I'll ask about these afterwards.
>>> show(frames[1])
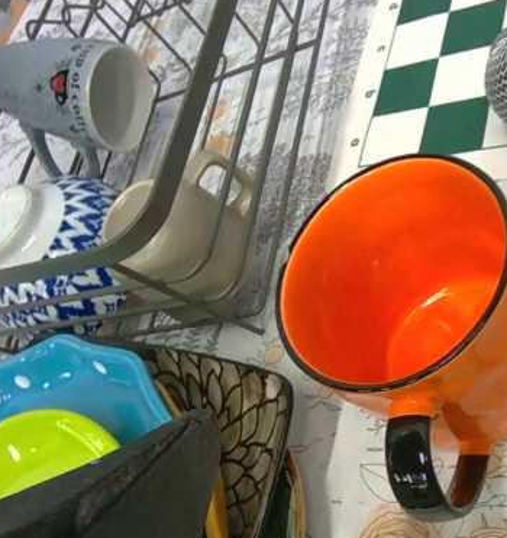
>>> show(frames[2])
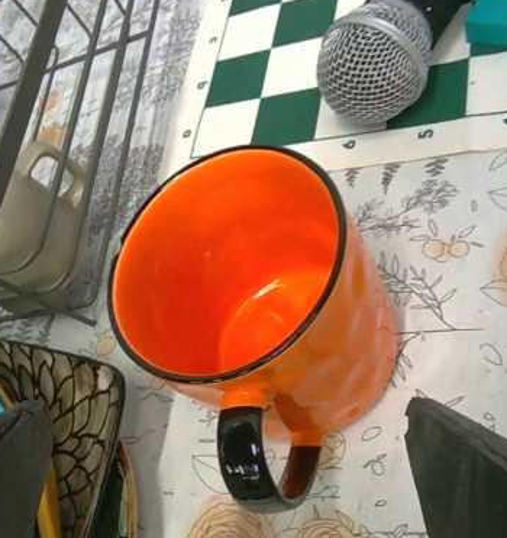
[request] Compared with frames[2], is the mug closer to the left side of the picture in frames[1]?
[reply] No
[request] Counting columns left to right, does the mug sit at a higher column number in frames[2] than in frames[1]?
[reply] No
